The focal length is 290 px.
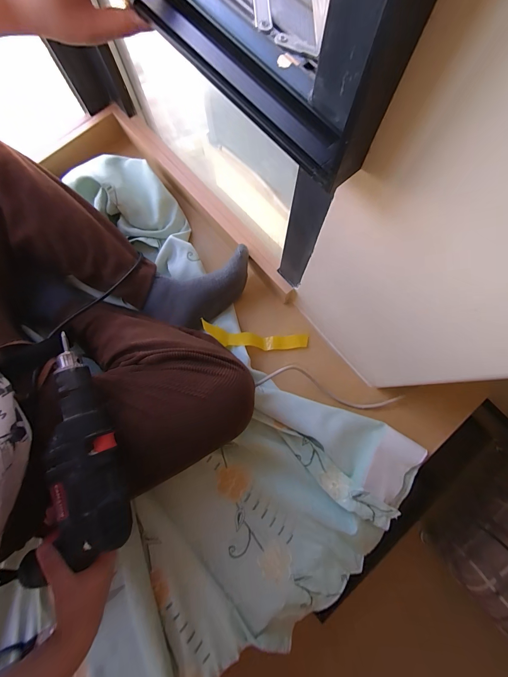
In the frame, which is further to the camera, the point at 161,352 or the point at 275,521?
the point at 275,521

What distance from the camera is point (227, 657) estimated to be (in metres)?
0.496

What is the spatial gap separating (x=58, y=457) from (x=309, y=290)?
0.436 meters

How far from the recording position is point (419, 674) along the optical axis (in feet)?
1.951

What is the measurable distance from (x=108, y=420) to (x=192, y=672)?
0.494m

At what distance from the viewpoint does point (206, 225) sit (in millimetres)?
657

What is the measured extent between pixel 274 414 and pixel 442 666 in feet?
2.301

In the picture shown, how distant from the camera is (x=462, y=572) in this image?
3.071 ft

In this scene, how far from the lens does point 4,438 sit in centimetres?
32.8

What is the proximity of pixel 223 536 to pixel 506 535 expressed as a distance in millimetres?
1002

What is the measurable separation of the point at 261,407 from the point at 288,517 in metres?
0.205

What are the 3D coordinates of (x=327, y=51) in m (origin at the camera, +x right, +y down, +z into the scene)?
(0.051, -0.199, 0.199)

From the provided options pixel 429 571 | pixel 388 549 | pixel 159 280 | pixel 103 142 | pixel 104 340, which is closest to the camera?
pixel 104 340

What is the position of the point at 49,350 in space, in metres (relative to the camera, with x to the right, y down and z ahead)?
(-0.318, 0.019, 0.449)

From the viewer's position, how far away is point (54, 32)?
0.910 feet

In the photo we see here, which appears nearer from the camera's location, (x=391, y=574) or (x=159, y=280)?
(x=159, y=280)

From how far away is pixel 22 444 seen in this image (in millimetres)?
377

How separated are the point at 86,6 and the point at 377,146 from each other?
0.292m

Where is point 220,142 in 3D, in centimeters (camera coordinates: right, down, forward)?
(-19.8, -117.3, 172.2)

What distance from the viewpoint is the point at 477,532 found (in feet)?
3.246

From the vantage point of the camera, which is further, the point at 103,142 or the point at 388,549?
the point at 388,549

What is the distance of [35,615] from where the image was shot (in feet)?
1.725

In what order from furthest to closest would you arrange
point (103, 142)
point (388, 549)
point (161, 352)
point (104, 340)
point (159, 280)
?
1. point (388, 549)
2. point (103, 142)
3. point (159, 280)
4. point (104, 340)
5. point (161, 352)
